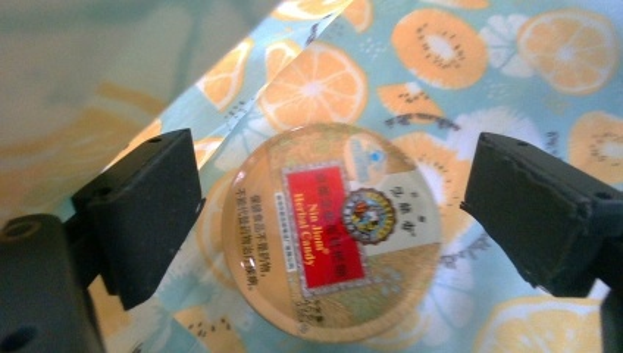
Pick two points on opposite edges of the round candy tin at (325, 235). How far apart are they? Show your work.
Real size ≈ 6.8 cm
Endpoints: (229, 267), (432, 200)
Apparent size = √((432 - 229)² + (267 - 200)²) = 214 px
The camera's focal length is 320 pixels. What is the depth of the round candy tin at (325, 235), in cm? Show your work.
Depth = focal length × real size / apparent size = 320 × 6.8 / 214 = 10.2 cm
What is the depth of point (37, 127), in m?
0.123
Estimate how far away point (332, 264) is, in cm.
9.6
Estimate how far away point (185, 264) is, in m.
0.113
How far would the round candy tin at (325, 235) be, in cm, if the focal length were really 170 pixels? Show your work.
Depth = focal length × real size / apparent size = 170 × 6.8 / 214 = 5.4 cm
